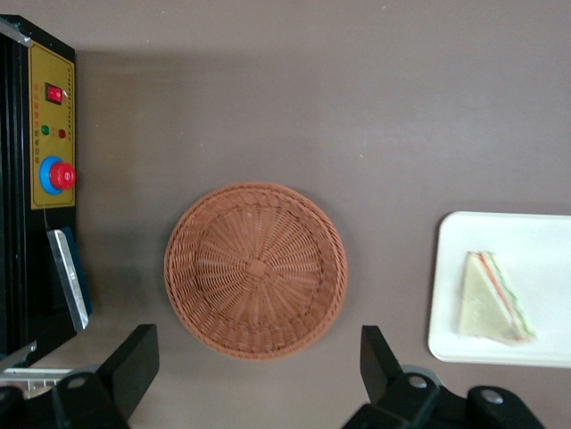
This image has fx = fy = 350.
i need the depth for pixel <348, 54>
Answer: 21.9 inches
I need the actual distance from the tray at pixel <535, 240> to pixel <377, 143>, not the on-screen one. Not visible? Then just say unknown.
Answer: 12.4 inches
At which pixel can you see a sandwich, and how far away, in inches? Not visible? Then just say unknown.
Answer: <492, 298>, 23.5 inches
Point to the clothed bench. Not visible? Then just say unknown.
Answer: unknown
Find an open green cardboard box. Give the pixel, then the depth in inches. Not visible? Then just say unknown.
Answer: unknown
